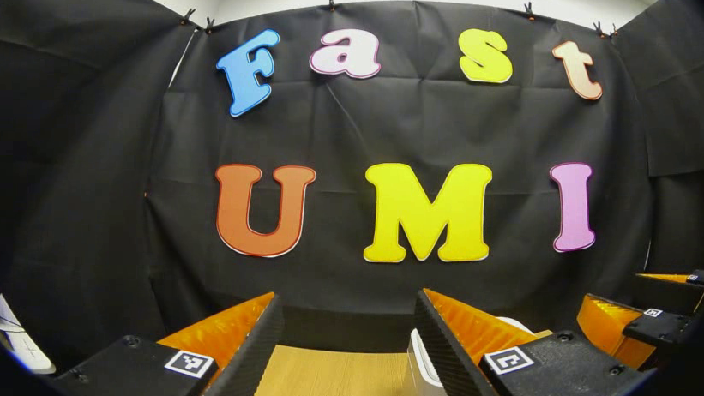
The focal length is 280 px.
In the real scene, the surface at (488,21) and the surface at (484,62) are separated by 27.2 cm, point to point.
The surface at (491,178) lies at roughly 68.2 cm from the camera.
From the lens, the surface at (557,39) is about 62.5 cm away.
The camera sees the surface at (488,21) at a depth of 74.2 cm.
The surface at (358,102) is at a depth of 73.4 cm.
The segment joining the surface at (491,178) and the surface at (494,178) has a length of 0.8 cm.
